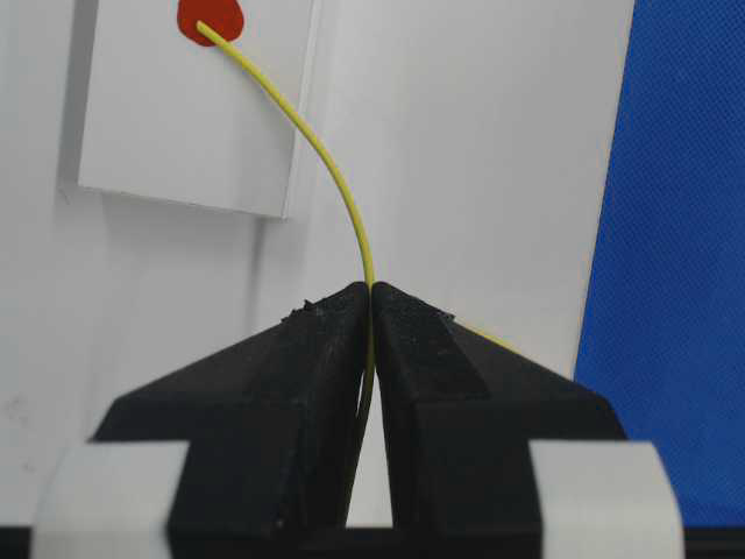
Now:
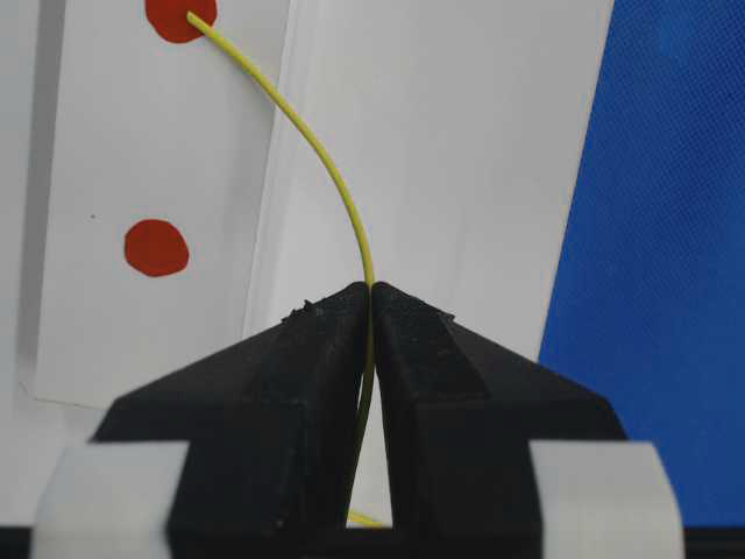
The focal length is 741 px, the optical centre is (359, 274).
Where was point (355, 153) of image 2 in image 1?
out of view
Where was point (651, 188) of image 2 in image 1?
out of view
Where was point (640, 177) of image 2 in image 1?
out of view
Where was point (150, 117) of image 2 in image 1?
out of view
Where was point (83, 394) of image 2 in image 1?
[129, 175]
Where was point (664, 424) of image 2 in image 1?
[740, 237]
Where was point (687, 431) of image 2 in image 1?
out of view
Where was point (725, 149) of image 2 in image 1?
out of view
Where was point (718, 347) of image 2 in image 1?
out of view
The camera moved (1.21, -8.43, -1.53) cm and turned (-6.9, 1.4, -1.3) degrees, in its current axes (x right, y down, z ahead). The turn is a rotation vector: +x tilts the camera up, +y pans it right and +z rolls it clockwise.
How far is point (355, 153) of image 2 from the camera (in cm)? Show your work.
Match in image 1: out of view, so can't triangulate
Depth by eye ≈ 21.6 cm
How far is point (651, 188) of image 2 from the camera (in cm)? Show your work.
Match in image 1: out of view, so can't triangulate
Depth by eye ≈ 22.4 cm
